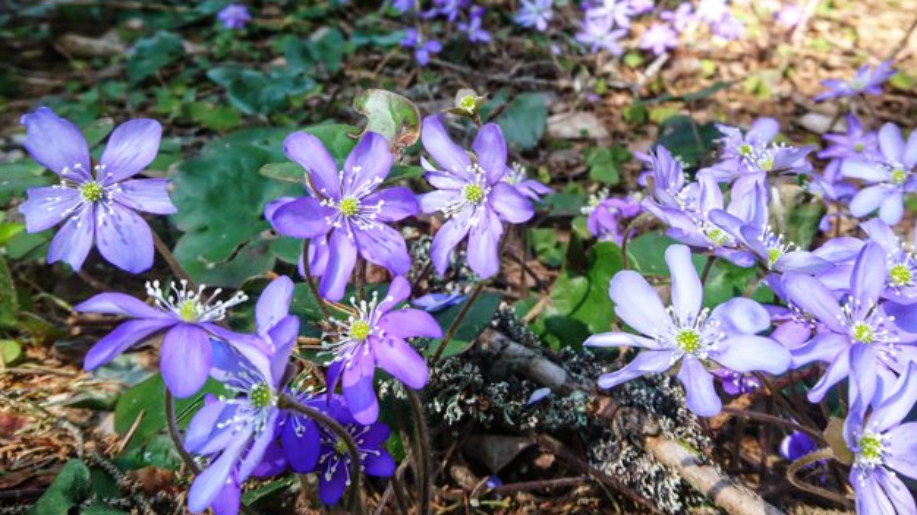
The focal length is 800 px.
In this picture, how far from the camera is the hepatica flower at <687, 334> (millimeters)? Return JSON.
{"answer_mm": 115}
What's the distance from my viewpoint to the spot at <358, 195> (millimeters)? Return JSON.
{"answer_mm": 117}
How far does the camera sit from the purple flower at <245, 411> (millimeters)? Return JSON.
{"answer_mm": 105}
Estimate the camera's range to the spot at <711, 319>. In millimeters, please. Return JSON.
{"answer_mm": 115}
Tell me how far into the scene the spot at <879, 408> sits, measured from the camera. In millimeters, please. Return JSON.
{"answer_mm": 108}
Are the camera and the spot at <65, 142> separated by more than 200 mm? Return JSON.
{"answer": false}
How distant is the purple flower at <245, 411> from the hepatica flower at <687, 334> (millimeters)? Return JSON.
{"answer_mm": 62}
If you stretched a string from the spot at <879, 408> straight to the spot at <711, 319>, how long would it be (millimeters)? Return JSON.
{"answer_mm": 25}
